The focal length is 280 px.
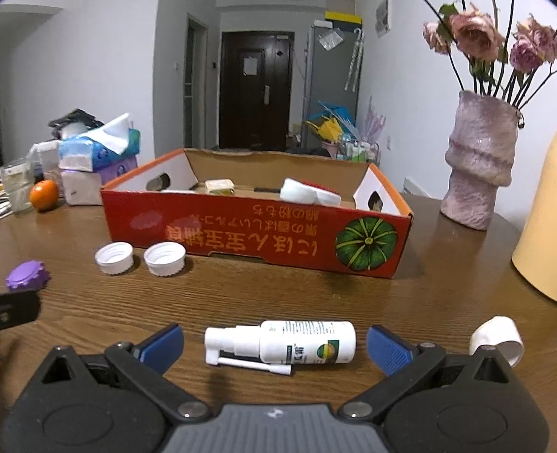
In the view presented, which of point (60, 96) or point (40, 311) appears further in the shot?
point (60, 96)

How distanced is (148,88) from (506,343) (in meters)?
2.902

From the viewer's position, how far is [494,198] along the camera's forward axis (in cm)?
40.0

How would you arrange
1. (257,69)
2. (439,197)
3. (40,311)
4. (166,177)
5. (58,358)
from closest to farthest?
(58,358) < (40,311) < (166,177) < (439,197) < (257,69)

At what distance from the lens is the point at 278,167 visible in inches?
18.04

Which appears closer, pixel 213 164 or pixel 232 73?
pixel 213 164

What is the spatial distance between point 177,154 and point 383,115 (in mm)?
1770

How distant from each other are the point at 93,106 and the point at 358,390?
321.1 centimetres

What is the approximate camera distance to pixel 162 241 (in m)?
0.282

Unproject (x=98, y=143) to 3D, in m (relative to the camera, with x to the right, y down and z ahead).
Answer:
(-0.291, -0.145, 0.379)

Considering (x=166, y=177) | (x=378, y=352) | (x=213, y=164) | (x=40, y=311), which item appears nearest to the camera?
(x=378, y=352)

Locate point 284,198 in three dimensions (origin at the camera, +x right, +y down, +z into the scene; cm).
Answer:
(0.4, -2.0, 19.9)

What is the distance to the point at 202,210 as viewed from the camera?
0.845ft

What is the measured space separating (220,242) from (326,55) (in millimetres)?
2880

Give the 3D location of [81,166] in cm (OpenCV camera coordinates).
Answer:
(-32.5, -11.0, 37.9)

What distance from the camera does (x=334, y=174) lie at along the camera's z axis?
0.450 meters

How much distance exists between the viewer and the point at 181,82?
2.912 metres

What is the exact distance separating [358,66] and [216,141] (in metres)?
2.784

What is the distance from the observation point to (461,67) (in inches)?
30.60

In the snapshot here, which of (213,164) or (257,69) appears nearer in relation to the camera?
(213,164)

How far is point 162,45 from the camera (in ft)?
7.312

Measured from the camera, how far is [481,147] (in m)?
0.358

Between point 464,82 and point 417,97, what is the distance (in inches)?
18.27
